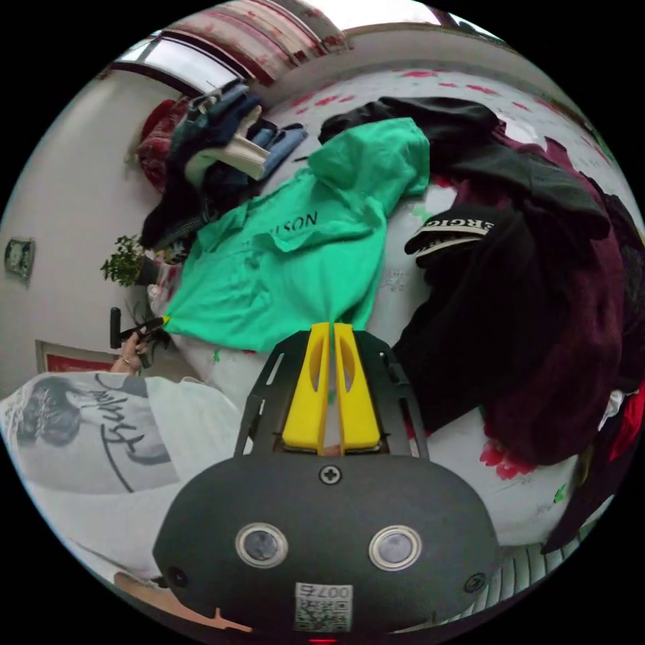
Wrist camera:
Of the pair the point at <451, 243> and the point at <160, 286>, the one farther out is the point at <160, 286>.
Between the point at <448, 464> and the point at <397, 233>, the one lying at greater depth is the point at <397, 233>.
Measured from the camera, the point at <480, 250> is 0.15 m away.
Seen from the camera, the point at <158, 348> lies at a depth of 1.62 m.
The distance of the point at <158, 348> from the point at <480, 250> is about 2.48 m.
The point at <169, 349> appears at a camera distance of 1.71 m.
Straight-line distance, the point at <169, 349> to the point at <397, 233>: 2.36 m.
